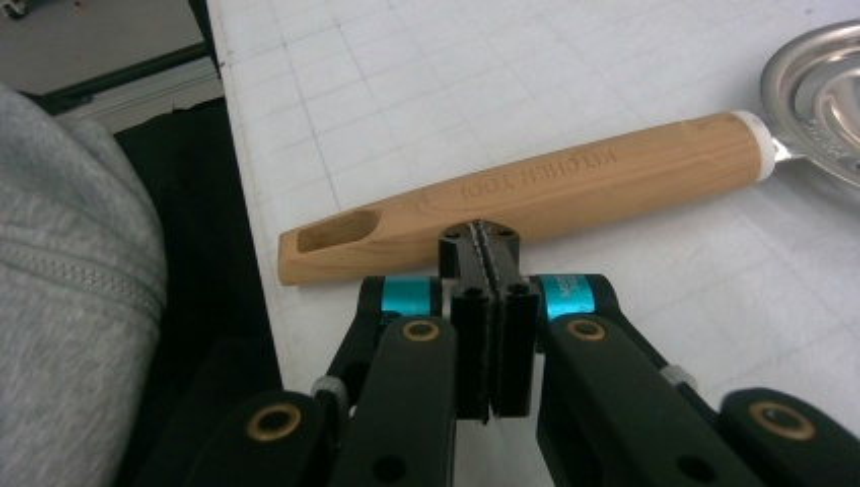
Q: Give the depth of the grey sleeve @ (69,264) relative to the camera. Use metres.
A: around 0.176 m
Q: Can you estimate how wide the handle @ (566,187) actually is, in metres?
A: around 0.017 m
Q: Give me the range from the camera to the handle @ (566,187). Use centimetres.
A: around 10.1 cm
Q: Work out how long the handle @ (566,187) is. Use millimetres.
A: around 129 mm
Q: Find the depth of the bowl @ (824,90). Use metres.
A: around 0.121 m
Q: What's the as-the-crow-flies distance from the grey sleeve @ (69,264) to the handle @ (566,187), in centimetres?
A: around 19.3 cm
